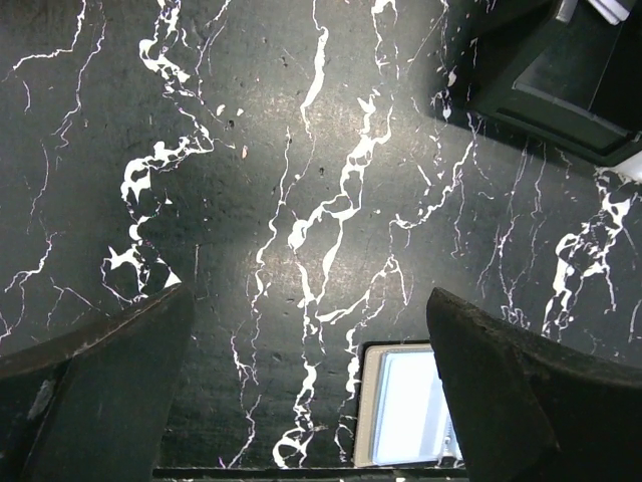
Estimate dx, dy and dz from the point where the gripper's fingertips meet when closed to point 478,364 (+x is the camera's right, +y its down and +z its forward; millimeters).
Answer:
(45, 12, -48)

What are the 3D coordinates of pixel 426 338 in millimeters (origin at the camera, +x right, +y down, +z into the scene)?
(87, 73, 304)

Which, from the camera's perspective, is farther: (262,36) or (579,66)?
(579,66)

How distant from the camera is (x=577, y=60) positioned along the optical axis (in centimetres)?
27.3

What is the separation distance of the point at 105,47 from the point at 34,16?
3.7 cm

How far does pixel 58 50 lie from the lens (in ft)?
0.709

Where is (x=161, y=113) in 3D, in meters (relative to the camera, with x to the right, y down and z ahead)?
(-0.091, -0.077, 0.233)

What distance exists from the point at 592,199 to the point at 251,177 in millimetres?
265

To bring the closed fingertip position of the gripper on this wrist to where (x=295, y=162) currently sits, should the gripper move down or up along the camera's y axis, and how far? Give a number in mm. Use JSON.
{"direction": "up", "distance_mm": 72}

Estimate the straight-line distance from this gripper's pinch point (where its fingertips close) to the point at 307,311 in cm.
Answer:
13.3

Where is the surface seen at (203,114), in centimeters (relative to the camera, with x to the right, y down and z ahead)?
(-6.7, -7.8, 23.8)

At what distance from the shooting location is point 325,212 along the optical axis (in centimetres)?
26.6

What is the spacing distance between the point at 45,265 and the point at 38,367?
0.665 feet

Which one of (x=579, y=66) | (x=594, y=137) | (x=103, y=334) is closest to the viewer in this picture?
(x=103, y=334)

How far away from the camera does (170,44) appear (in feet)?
0.742

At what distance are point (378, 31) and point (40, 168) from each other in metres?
0.221

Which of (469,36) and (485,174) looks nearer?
(469,36)

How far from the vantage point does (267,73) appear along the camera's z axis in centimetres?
24.0

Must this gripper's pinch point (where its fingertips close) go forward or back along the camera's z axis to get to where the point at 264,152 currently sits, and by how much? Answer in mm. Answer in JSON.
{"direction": "forward", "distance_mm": 100}

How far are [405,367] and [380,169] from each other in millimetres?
148

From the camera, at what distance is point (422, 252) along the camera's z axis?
0.940 feet

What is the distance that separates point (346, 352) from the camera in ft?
0.958

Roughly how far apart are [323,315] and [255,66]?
17.0cm

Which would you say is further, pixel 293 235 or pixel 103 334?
pixel 293 235

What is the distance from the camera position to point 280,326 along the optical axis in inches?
10.91

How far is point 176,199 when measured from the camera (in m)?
0.245

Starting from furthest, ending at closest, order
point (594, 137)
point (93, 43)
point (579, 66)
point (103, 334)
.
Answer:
point (579, 66) > point (594, 137) > point (93, 43) > point (103, 334)
